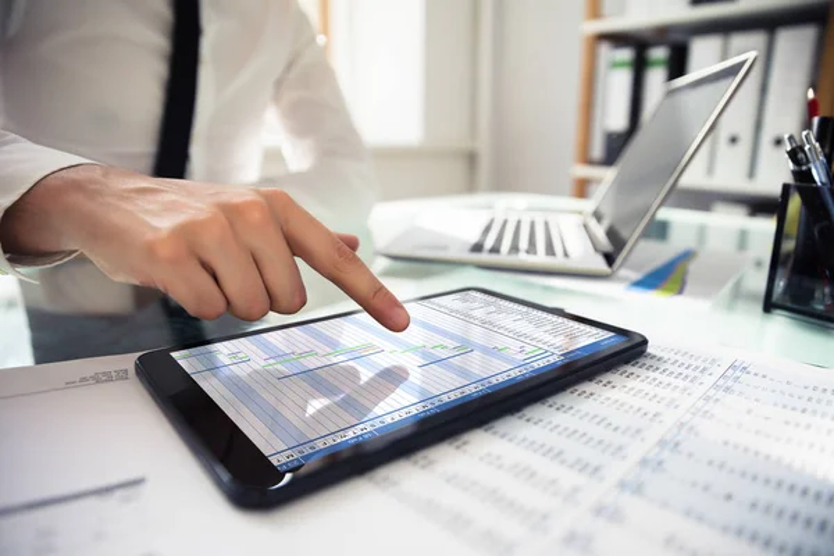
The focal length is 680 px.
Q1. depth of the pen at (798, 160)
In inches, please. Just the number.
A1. 18.6

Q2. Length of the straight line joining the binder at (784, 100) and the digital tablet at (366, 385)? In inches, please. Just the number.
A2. 38.4

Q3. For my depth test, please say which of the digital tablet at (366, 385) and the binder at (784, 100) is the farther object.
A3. binder

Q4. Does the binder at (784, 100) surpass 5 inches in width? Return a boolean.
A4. False

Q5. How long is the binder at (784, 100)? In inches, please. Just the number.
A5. 10.3

